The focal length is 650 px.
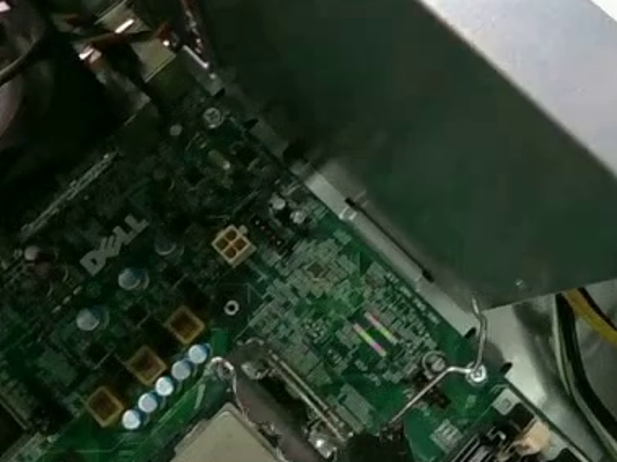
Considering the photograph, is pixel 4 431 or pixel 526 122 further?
pixel 4 431

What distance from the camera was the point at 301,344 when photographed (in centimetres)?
22.6

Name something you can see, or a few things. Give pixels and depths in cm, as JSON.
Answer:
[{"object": "large grey power supply box", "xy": [520, 23], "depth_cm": 9.5}]

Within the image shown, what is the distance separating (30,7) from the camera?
5.44 inches

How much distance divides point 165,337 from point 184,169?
61 mm

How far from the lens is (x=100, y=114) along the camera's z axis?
0.591 feet

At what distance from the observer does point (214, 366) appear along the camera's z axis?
22.3 cm

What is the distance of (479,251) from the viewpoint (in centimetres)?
16.9

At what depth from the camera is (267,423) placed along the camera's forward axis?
216 mm

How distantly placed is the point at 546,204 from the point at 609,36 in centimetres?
3.3

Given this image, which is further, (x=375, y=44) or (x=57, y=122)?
(x=57, y=122)

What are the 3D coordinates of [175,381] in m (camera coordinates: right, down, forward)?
(-0.045, 0.051, 0.222)

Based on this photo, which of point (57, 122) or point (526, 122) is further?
point (57, 122)

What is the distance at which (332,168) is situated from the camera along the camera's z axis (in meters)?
0.227

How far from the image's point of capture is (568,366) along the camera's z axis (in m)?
0.214

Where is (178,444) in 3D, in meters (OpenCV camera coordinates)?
(-0.042, 0.070, 0.215)

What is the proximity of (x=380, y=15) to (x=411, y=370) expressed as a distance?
0.144 meters
